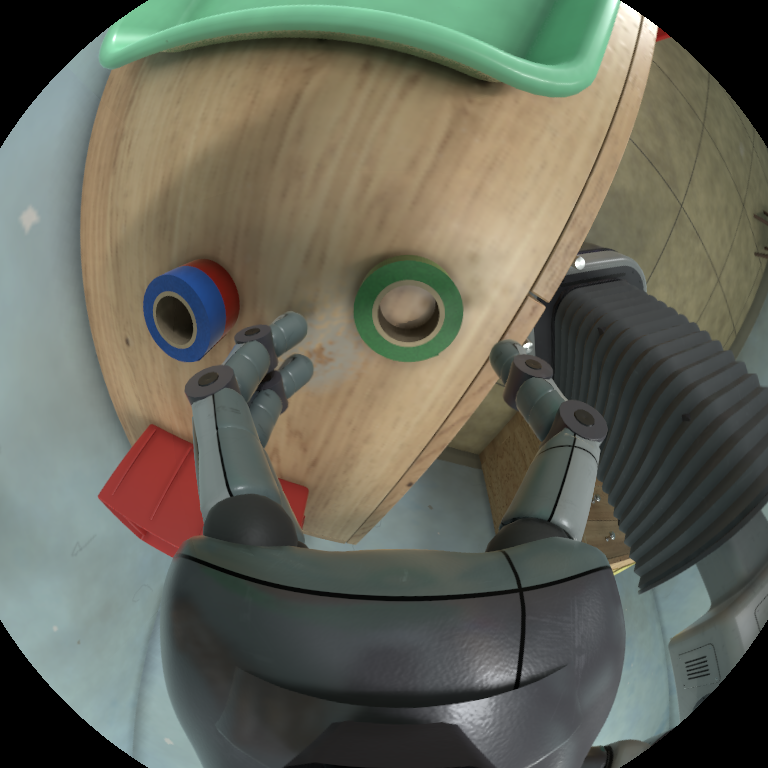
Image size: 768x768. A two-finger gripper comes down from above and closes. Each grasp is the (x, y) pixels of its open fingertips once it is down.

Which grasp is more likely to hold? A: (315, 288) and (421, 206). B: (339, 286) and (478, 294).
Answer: B

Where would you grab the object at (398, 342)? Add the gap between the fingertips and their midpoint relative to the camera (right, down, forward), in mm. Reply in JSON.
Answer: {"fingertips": [[341, 312], [476, 301]], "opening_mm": 84, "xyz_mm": [15, -47, 158]}

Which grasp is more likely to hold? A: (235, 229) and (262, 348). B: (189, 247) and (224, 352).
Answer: B

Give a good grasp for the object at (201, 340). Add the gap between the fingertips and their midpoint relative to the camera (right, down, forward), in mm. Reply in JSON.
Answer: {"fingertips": [[174, 253], [227, 352]], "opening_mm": 86, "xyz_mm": [-130, -56, 155]}

